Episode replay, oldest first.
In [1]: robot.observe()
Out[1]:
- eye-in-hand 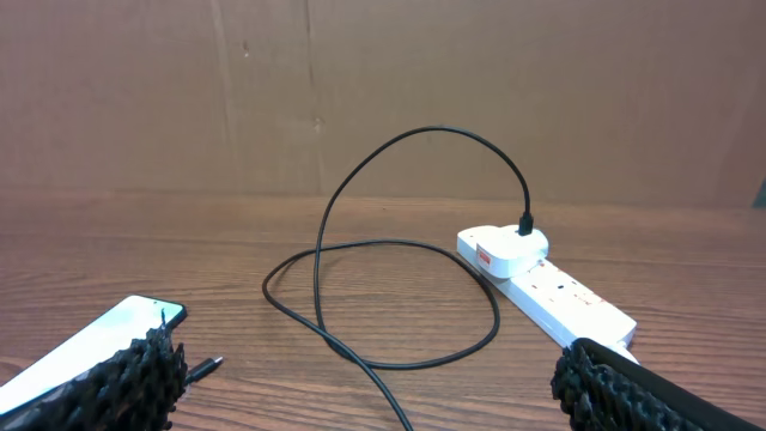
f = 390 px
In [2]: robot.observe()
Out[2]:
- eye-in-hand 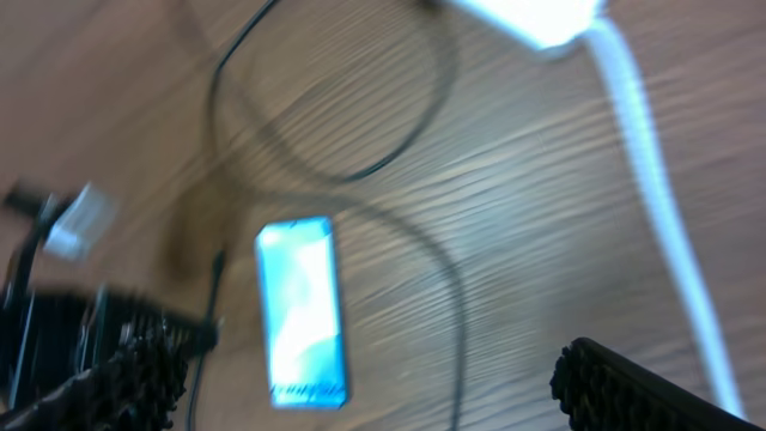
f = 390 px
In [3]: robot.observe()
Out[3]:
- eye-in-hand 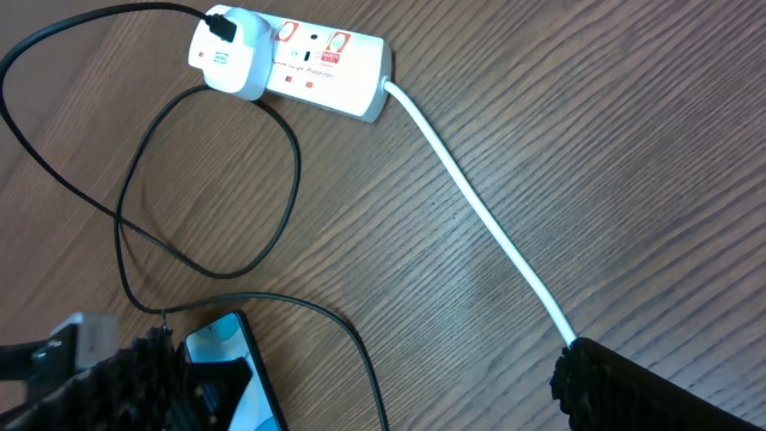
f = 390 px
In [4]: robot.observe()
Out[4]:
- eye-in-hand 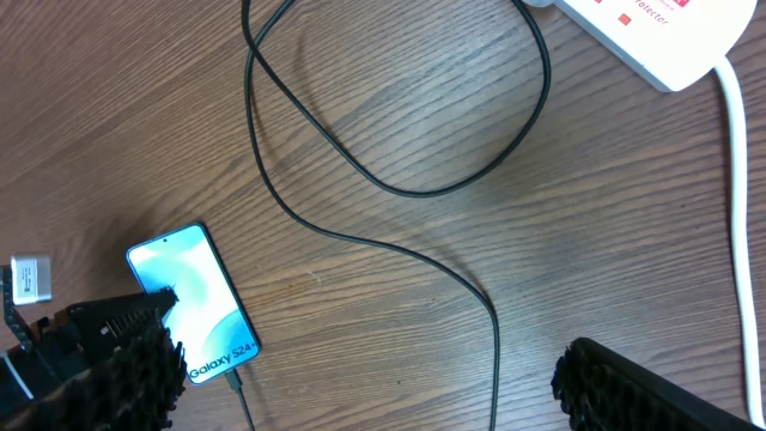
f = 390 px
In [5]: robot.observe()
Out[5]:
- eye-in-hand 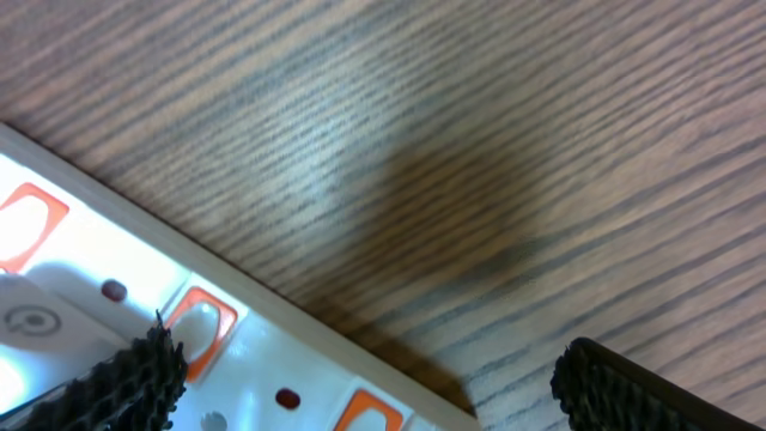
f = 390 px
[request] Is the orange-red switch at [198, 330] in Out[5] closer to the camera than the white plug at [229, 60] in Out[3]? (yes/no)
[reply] yes
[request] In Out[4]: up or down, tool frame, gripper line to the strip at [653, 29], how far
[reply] up by 76 mm
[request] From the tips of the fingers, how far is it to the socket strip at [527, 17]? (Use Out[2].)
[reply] about 261 mm
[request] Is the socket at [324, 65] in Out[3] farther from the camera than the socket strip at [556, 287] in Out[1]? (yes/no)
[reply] no
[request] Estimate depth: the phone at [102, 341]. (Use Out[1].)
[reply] about 342 mm
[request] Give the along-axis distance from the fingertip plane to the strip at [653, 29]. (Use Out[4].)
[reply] about 195 mm
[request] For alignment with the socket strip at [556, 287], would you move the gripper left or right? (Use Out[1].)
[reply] right
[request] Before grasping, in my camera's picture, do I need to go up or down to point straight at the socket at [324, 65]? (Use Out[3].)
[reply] up
